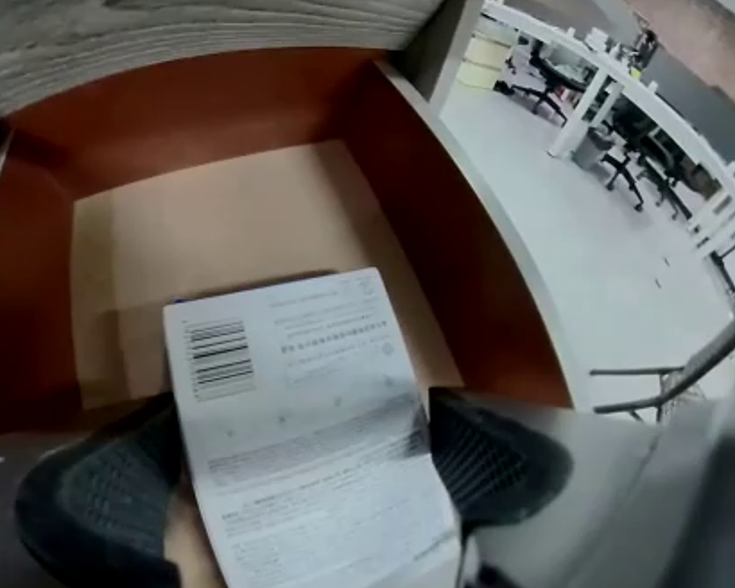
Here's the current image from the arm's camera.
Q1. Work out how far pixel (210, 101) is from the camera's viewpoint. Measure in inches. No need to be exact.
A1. approximately 4 in

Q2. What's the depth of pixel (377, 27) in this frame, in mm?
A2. approximately 100 mm

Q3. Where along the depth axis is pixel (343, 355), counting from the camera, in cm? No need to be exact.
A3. approximately 9 cm

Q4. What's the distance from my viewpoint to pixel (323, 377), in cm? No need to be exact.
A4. approximately 8 cm

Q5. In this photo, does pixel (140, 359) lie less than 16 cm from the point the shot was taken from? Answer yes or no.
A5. yes

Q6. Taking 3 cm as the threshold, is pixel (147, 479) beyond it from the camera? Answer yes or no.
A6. yes

